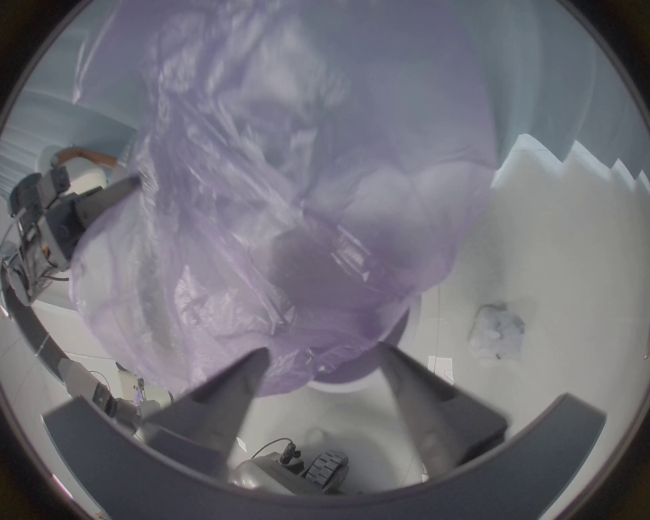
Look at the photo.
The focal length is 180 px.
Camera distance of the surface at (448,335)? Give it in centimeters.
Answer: 28.3 cm.
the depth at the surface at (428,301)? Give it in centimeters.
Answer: 32.2 cm.
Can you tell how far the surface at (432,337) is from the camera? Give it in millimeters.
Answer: 301 mm.
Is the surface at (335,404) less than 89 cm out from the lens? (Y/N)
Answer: Y.
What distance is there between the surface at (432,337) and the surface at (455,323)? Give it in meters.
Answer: 0.054 m.
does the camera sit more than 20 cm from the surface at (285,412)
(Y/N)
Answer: Y.
